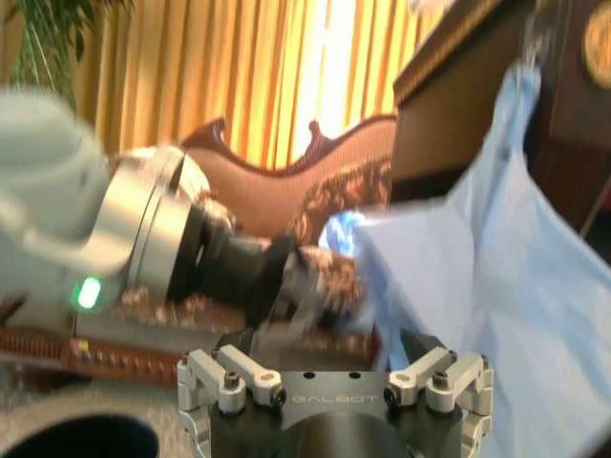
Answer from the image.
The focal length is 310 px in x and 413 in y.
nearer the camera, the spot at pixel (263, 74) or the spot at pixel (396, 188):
the spot at pixel (396, 188)
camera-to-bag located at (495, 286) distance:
24cm
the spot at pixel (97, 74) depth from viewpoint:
235cm
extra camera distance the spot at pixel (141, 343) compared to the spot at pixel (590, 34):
77cm
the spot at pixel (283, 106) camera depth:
240cm
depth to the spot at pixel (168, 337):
101cm
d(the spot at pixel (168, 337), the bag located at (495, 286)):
100cm
